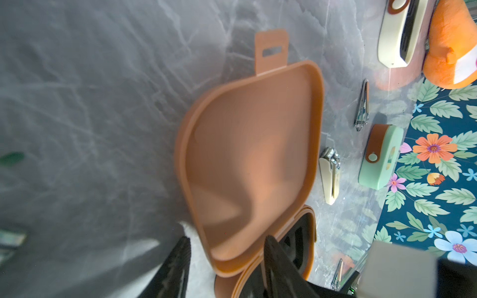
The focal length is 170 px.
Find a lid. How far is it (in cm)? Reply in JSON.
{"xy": [247, 144], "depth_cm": 10.5}
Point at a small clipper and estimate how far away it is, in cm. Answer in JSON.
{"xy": [328, 159], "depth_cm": 17.7}
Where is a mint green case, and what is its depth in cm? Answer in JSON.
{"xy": [375, 173], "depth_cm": 28.1}
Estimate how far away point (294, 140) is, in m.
0.136
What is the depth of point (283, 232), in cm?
14.1
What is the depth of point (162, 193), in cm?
8.3
